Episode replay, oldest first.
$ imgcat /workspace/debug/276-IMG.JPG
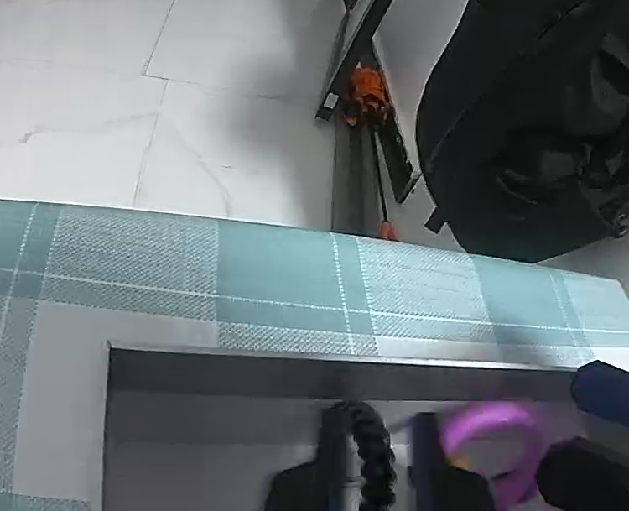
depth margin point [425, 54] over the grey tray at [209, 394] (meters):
0.874
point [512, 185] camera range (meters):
0.455
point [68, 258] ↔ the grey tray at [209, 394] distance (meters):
0.097
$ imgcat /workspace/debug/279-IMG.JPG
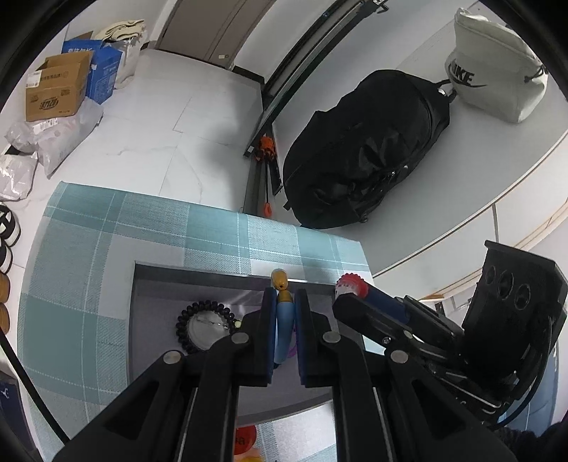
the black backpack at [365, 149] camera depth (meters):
0.369
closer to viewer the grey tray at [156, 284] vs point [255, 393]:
grey tray at [156, 284]
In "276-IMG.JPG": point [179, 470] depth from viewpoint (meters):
0.139
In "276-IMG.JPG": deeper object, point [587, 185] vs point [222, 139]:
point [222, 139]
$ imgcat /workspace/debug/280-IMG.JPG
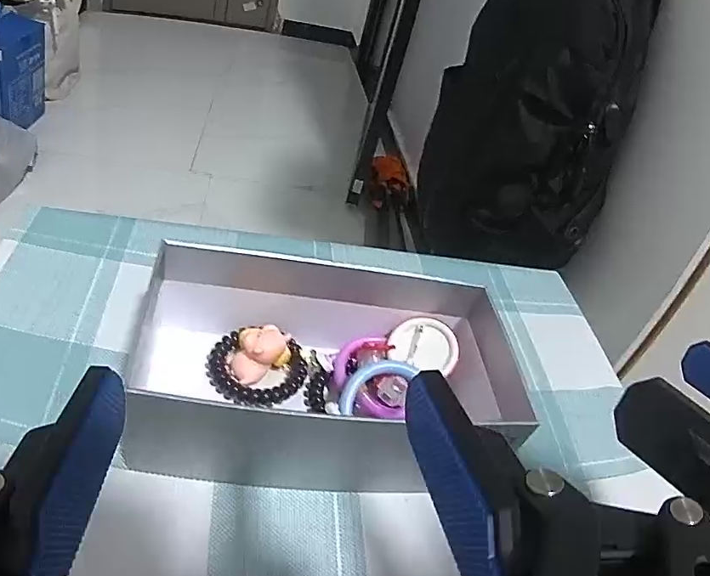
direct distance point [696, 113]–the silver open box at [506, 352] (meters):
0.373
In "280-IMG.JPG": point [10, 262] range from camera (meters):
0.278
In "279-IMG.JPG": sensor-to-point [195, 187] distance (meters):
0.763
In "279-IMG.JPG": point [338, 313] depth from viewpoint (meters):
0.123
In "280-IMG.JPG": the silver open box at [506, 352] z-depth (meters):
0.263
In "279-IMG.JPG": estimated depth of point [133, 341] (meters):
0.123
